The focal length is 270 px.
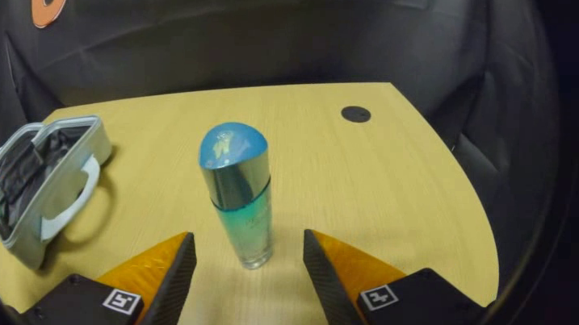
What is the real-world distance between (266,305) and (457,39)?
2.461 feet

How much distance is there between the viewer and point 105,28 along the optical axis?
1.360 ft

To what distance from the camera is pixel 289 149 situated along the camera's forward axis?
37.1 centimetres

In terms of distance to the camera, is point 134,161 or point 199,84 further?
point 199,84

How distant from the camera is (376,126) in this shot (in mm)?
413

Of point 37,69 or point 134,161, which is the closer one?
point 134,161

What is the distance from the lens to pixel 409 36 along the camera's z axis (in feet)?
1.612

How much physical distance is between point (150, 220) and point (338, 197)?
226mm

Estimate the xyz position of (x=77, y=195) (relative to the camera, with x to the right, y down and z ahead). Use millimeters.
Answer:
(-285, 68, 261)

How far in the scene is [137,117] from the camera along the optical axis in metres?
0.466

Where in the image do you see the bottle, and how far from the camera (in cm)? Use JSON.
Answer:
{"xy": [238, 193], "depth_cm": 13.0}

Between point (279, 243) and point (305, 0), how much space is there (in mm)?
489

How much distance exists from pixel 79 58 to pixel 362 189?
0.737m

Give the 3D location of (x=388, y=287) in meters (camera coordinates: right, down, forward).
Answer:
(0.041, 0.058, 0.085)

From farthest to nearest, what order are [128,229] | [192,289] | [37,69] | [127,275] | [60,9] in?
[37,69] > [60,9] > [128,229] > [192,289] > [127,275]

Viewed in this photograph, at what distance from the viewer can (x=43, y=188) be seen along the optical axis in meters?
0.192

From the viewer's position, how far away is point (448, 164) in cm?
33.0

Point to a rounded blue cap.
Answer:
[232, 144]

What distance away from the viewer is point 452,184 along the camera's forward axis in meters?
0.300
